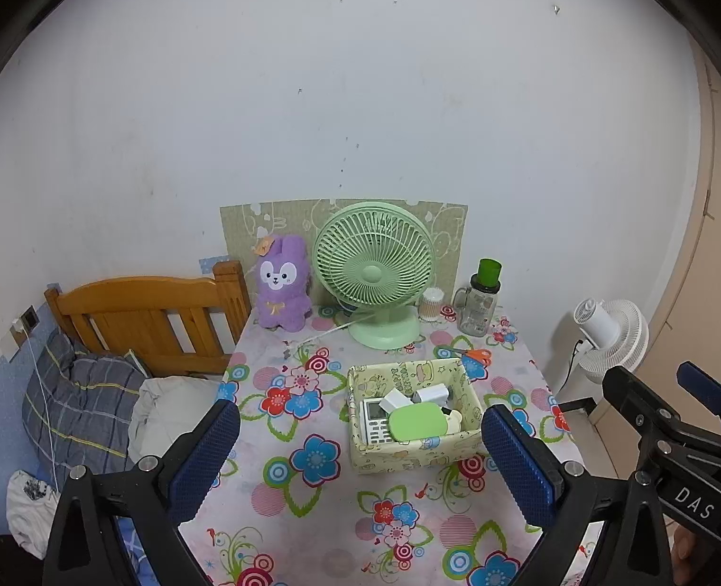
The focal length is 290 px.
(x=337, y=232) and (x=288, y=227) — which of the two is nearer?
(x=337, y=232)

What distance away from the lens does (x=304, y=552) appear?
277mm

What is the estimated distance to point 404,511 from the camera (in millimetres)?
335

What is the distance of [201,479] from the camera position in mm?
69

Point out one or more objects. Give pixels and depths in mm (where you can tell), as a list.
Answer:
- storage box [415,454]: 356 mm
- plastic-grilled green fan [373,267]: 487 mm
- fuzzy purple plush rabbit [282,286]: 644 mm
- clear glossy jar [477,310]

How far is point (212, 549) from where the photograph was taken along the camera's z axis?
0.26 metres

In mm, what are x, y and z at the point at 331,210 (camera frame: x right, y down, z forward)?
(-66, -192, 656)

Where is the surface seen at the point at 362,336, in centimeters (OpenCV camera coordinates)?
(0.4, 9.9, 66.4)

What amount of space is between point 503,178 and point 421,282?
36.8cm

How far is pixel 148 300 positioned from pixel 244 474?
62.5 cm

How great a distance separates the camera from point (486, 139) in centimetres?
56.3

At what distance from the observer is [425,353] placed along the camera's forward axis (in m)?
0.63

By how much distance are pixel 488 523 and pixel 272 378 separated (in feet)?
1.59

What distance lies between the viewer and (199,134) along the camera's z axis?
527 mm

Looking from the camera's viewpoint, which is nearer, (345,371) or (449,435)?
(449,435)

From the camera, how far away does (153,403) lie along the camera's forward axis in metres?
0.57

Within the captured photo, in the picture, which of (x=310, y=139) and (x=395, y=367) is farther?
(x=310, y=139)

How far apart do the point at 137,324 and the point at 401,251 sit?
0.87 m
